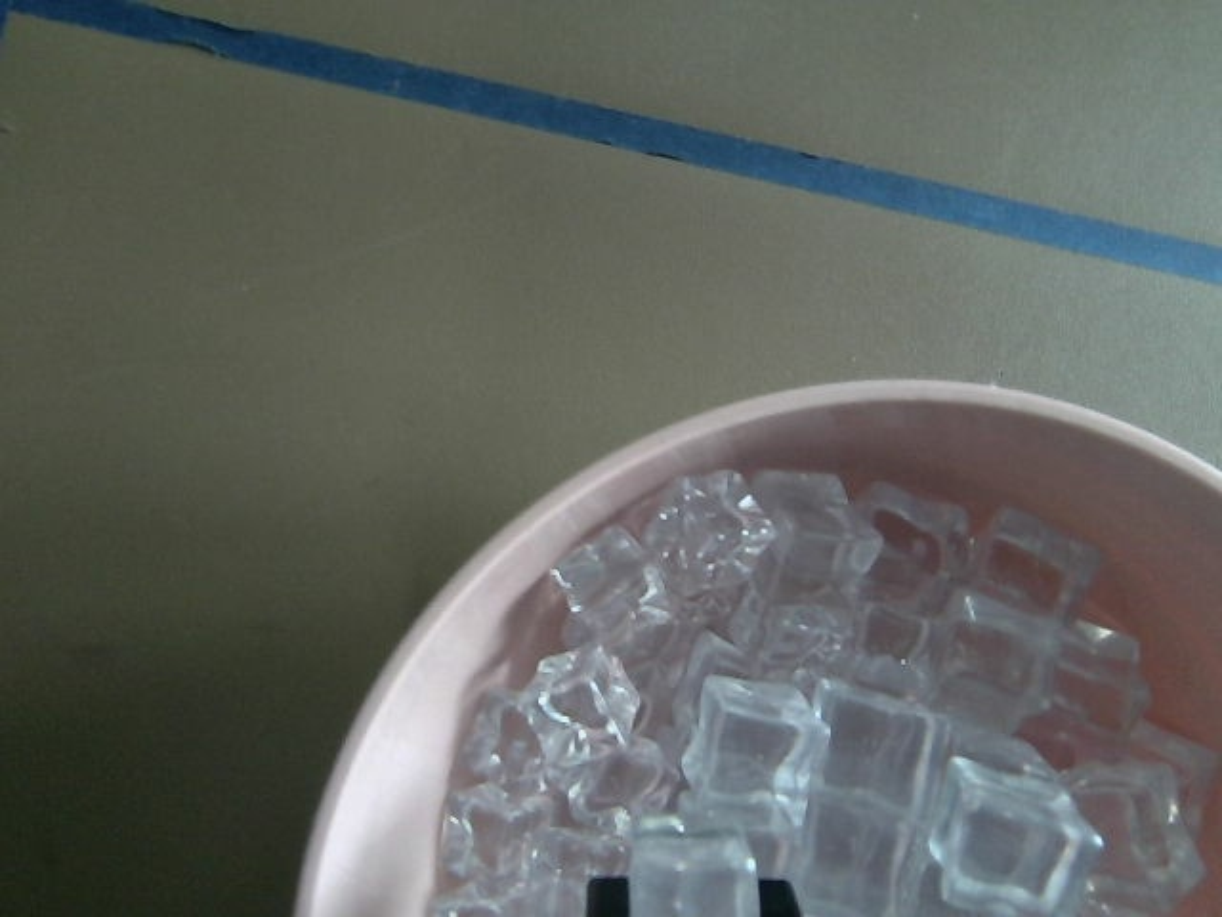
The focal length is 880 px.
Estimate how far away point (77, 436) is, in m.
0.243
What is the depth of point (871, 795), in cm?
18.4
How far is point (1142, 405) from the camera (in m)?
0.245
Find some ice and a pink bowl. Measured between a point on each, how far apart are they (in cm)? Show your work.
Ice: pixel (690, 870), depth ≈ 14.4 cm
Pink bowl: pixel (986, 447), depth ≈ 16.7 cm
Offset in the image plane ≈ 9.0 cm
Depth offset = 16.7 − 14.4 = 2.3 cm
Total distance = √(offset in the image plane² + depth offset²) = √(9.0² + 2.3²) = 9.3 cm
